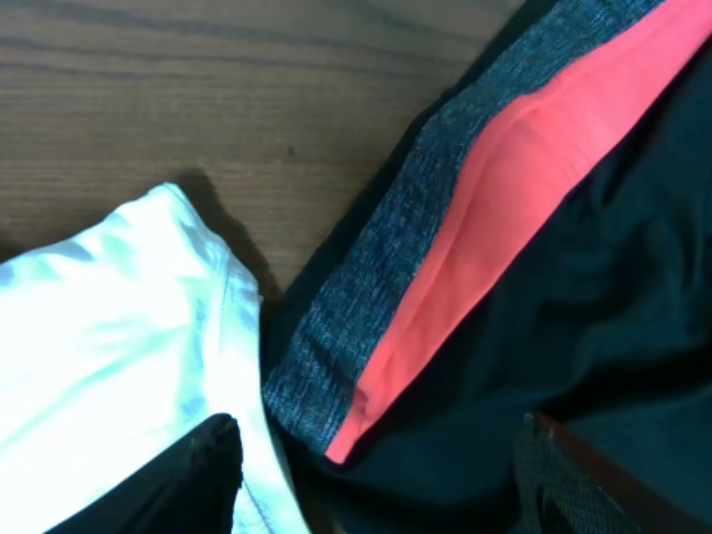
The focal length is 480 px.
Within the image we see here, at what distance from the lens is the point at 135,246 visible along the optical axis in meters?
0.219

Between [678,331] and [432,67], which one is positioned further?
[432,67]

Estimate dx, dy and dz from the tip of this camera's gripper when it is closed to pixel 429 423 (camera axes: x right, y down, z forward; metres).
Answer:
(0.031, 0.039, 0.128)

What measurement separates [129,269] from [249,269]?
2.25 inches

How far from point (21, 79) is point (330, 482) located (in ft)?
0.906

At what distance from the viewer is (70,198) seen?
0.263 meters

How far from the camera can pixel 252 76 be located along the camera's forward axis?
0.267 metres

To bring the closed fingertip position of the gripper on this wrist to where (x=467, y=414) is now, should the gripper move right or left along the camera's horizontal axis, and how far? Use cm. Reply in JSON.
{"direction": "right", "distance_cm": 4.9}

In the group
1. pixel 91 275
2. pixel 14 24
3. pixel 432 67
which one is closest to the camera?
pixel 91 275

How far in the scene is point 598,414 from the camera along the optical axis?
0.714 feet

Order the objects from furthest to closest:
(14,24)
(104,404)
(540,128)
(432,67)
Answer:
(14,24)
(432,67)
(540,128)
(104,404)

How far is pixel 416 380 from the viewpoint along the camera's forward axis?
230mm

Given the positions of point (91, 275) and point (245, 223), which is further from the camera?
point (245, 223)

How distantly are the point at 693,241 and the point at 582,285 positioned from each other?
0.059 meters

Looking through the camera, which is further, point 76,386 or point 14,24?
point 14,24

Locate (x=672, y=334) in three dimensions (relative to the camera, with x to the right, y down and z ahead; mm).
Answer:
(150, 32, 219)

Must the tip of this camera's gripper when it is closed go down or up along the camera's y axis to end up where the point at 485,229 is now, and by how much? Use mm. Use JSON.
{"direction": "up", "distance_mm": 52}

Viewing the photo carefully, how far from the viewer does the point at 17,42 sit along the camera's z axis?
281mm

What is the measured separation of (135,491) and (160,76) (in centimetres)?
25.9

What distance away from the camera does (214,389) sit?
0.656 feet

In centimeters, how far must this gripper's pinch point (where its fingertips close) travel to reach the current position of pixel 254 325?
12.9

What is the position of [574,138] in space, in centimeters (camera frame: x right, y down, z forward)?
(11.1, -6.5, 23.8)

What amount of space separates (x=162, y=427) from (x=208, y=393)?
0.021 metres

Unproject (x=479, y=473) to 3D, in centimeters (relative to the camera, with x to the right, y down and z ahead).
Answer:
(5.7, 9.6, 22.0)

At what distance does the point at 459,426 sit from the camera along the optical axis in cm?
22.2

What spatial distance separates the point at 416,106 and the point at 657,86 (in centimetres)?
12.8

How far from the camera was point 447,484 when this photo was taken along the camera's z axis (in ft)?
0.722
